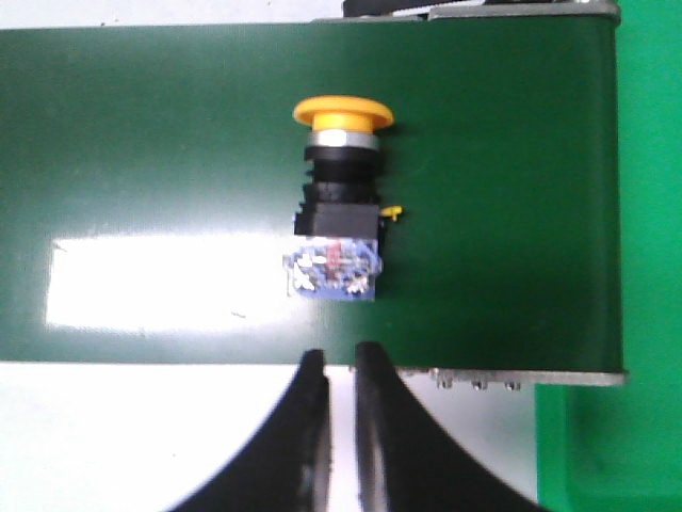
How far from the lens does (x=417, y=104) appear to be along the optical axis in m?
0.22

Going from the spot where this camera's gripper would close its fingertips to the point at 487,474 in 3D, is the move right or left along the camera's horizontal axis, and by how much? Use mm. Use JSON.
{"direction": "right", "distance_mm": 17}

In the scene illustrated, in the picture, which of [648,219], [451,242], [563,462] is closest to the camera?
[451,242]

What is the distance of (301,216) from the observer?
7.93 inches

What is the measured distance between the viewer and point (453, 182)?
221mm

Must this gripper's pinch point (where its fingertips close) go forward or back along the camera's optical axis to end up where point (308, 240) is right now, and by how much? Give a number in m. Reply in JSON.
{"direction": "forward", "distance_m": 0.081}

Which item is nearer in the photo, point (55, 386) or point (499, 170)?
point (499, 170)

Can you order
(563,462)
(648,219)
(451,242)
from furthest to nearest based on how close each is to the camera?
(648,219) → (563,462) → (451,242)

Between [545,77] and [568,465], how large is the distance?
0.18 meters

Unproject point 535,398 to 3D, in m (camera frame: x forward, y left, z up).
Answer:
(0.253, -0.095, -0.074)

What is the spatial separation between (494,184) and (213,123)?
122 millimetres

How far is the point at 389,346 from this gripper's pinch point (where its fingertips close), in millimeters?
103

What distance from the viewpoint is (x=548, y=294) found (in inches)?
8.48

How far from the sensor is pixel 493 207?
8.63 inches

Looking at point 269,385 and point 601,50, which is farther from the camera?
point 269,385

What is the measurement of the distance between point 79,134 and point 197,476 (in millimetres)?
185

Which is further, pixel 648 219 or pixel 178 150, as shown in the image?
pixel 648 219

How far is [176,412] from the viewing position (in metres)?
0.29

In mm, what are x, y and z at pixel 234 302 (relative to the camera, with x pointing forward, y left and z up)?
(222, 43, -25)

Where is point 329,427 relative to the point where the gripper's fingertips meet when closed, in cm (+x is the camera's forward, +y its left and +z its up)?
(-3.6, 0.4, 0.4)

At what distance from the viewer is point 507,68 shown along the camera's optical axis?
0.22m

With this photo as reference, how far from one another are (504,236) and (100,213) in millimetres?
171

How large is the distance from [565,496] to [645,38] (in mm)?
240

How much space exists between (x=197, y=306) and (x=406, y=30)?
0.484 ft

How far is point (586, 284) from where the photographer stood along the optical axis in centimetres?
21.5

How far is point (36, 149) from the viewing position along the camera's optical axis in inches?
9.01

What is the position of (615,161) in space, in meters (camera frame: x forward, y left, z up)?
(0.220, -0.115, 0.034)
